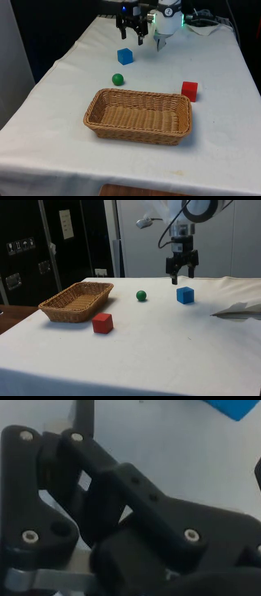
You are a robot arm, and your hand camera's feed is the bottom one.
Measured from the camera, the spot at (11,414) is 35 cm away.
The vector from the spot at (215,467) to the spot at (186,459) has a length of 2 cm.
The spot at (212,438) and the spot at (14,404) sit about 13 cm from each other.
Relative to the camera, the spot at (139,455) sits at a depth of 38 cm.
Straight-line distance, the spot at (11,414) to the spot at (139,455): 9 cm.
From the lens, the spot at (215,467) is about 39 cm away.
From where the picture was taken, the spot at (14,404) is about 34 cm away.
